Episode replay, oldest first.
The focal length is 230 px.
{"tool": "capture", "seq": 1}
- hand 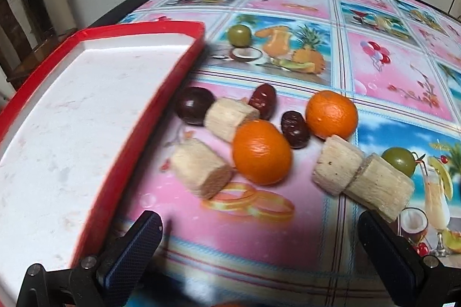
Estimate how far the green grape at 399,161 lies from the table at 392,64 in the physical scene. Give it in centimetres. Straight line: 15.8 centimeters.
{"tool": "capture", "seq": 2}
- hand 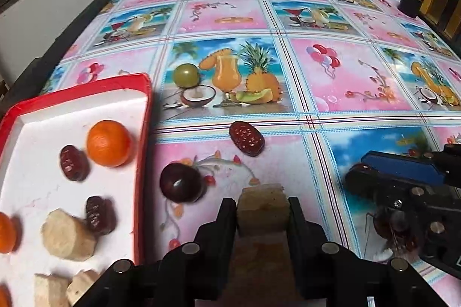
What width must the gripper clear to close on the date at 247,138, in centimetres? Close to 2.0 centimeters.
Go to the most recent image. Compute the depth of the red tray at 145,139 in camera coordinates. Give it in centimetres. Somewhere near 15.4 centimeters.
